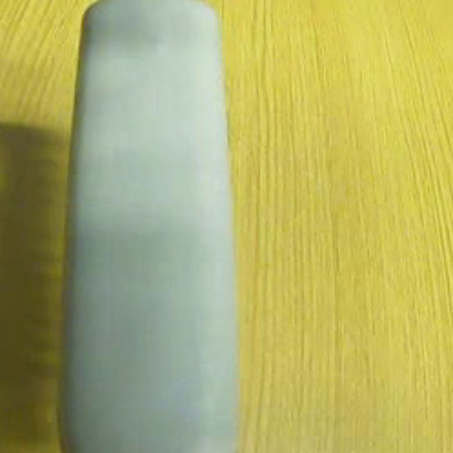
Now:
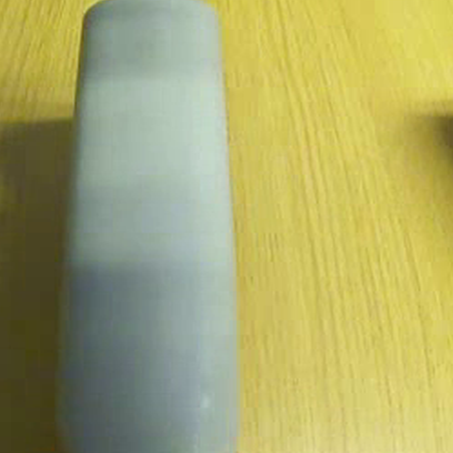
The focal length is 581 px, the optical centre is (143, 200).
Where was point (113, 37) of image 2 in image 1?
[131, 26]
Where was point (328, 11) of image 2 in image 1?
[303, 35]
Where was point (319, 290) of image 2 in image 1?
[252, 255]
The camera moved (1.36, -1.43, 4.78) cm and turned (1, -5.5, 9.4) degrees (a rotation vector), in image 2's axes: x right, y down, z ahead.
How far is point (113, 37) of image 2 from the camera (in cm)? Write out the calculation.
Same point in image 1: (131, 26)
Lens distortion: too large to triangulate
Depth ≈ 13.7 cm
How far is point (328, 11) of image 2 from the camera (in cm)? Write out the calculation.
Same point in image 1: (303, 35)
Lens distortion: too large to triangulate
Depth ≈ 27.2 cm
